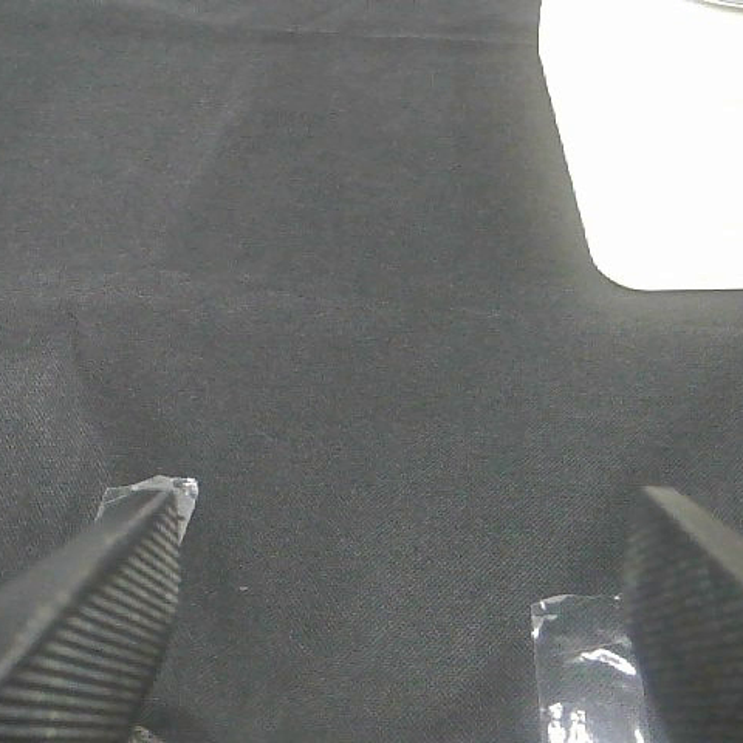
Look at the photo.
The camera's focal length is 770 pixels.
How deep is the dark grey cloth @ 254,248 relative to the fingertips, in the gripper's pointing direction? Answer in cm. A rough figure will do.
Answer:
40 centimeters or so.
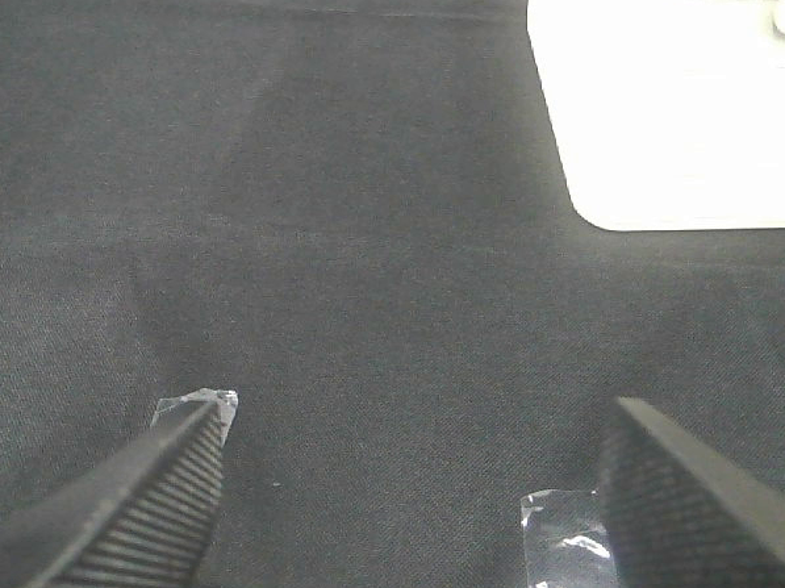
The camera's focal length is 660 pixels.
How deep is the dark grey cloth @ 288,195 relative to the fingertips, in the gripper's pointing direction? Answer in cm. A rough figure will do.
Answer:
40 centimeters or so.
